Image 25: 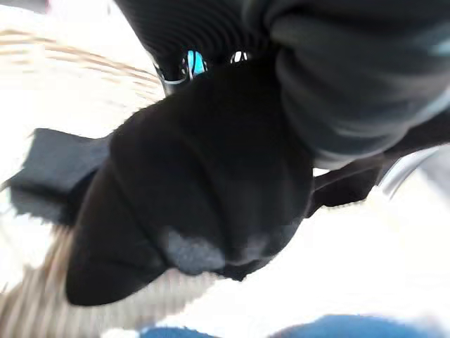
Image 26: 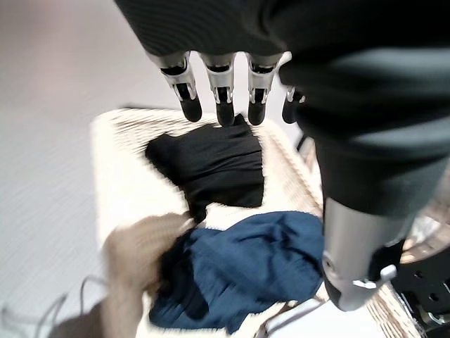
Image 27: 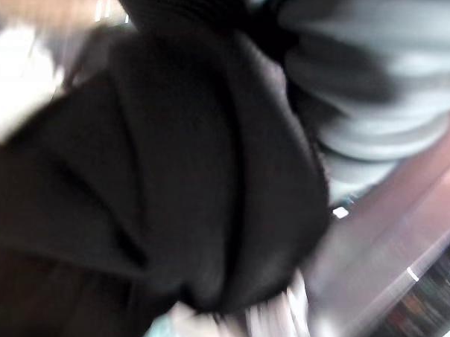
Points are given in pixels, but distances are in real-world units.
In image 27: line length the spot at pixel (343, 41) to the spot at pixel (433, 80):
0.026 m
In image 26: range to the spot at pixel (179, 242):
0.286 m
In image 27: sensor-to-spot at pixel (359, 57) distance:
0.062 m
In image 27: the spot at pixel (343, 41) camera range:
0.061 m
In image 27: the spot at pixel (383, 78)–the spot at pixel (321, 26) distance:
0.024 m
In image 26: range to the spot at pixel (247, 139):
0.420 m
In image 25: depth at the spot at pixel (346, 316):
0.073 m
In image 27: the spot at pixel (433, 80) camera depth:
0.061 m
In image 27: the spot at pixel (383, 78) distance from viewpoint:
0.064 m
